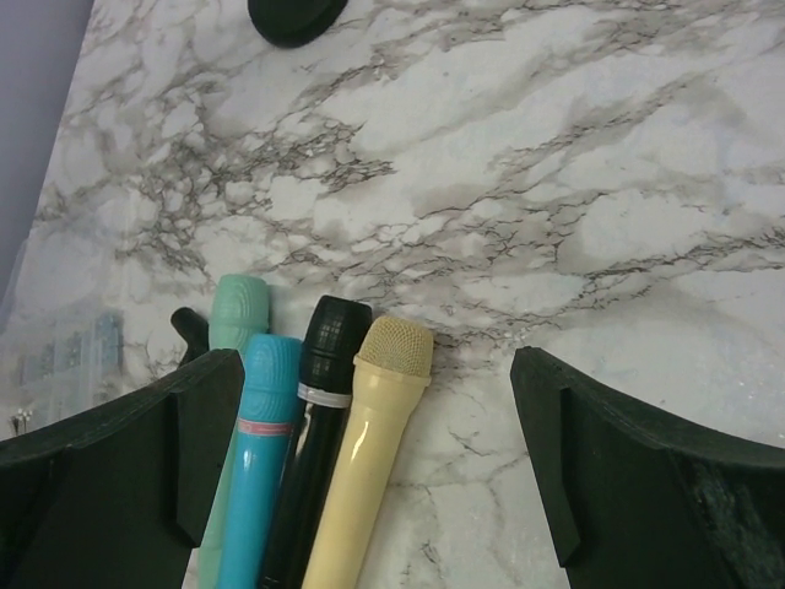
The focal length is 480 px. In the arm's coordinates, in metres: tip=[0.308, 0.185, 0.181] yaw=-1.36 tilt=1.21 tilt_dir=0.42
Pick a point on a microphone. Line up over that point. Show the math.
Microphone: at (396, 352)
Where the gripper would land: (518, 396)
Error right in the picture ≈ -0.057 m
Error up in the picture ≈ 0.025 m
Picture right, in the arm's axes = (cos(yaw), sin(yaw)) = (cos(-1.36), sin(-1.36)) = (0.209, -0.978)
Picture up, in the arm's axes = (-sin(yaw), cos(yaw)) = (0.978, 0.209)
Move = error right × picture right + error up × picture up = -0.057 × (0.209, -0.978) + 0.025 × (0.978, 0.209) = (0.013, 0.061) m
Target = tip + move = (0.308, 0.185) + (0.013, 0.061) = (0.321, 0.246) m
Distance to move = √(0.013² + 0.061²) = 0.062 m
Lined up before the move (within 0.02 m)? 0.062 ≥ 0.02, so no
